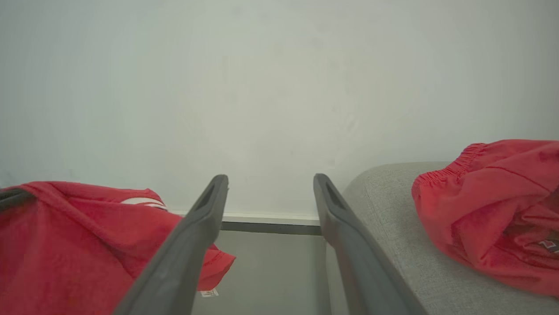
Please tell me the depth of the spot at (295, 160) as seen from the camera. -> Its depth is about 52.7 centimeters.
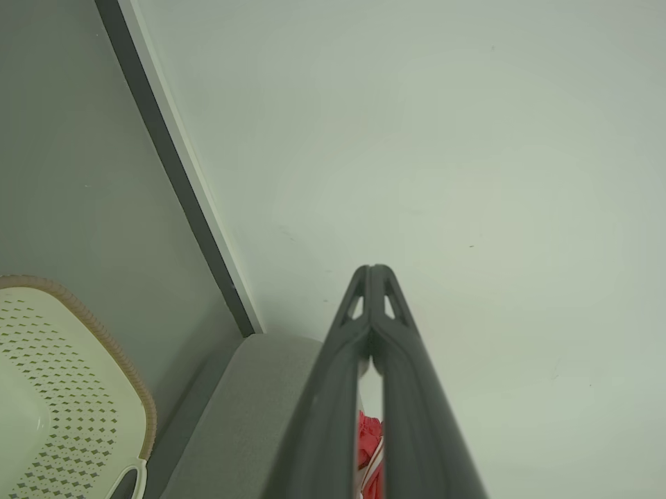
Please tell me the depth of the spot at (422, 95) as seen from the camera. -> Its depth is about 54.7 centimeters.
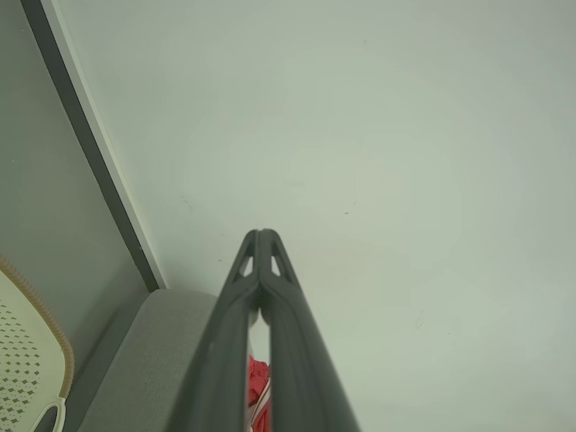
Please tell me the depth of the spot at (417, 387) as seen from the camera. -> Its depth is about 98.0 centimeters.
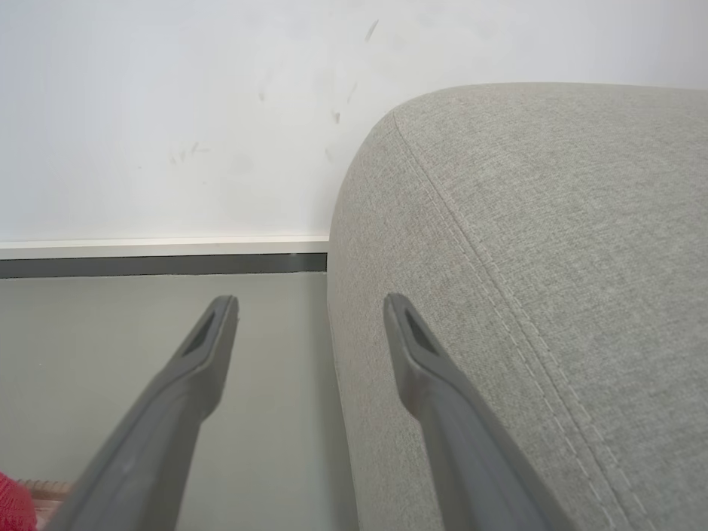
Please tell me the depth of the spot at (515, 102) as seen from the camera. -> Its depth is about 26.1 centimeters.
